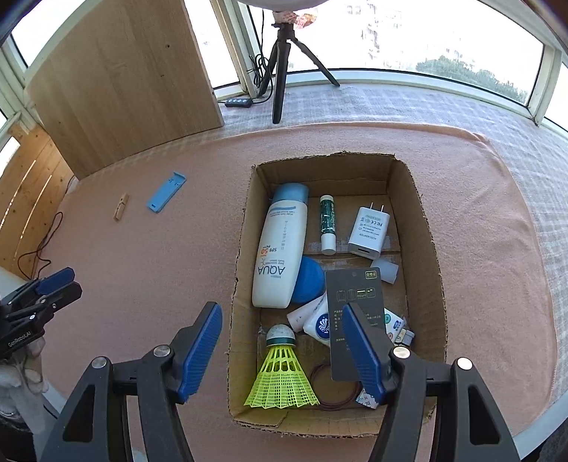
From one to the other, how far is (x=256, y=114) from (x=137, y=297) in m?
0.402

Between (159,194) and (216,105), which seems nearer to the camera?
(159,194)

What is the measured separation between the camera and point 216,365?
0.214 meters

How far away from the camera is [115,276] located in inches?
11.77

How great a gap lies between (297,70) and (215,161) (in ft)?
1.070

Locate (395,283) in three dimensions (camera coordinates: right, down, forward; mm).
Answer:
(120, 54, 221)

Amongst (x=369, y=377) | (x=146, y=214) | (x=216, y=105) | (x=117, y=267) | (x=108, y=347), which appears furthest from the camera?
(x=216, y=105)

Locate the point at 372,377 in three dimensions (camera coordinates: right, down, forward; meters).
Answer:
(0.031, 0.051, 0.064)

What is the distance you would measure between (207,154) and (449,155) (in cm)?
42.1

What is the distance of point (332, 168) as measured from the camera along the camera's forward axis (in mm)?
254

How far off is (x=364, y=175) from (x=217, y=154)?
10.00 inches

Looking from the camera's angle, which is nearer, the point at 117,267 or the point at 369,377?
the point at 369,377

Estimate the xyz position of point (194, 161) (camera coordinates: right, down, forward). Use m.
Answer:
(-0.163, -0.130, 0.387)

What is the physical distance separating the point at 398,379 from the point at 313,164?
0.229 metres

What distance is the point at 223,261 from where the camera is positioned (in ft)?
0.904

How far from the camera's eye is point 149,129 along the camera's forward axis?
1.389 feet

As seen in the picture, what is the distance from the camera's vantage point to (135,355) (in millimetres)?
231

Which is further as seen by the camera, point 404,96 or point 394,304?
point 404,96

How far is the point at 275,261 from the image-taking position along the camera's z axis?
215mm

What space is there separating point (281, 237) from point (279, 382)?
135mm

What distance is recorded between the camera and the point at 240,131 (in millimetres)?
407

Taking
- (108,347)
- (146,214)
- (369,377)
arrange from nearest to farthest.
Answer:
(369,377) → (108,347) → (146,214)

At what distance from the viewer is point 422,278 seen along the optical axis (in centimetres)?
18.4
